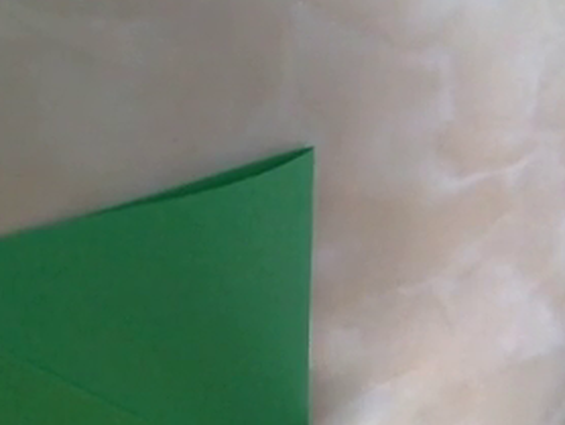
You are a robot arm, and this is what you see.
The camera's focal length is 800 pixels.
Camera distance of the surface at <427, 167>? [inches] about 3.8 in
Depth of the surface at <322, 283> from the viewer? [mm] about 90 mm
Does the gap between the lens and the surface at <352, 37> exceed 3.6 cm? yes
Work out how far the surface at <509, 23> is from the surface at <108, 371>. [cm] about 6.3 cm
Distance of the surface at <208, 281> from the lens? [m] about 0.078 m
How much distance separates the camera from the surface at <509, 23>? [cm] about 9.7 cm
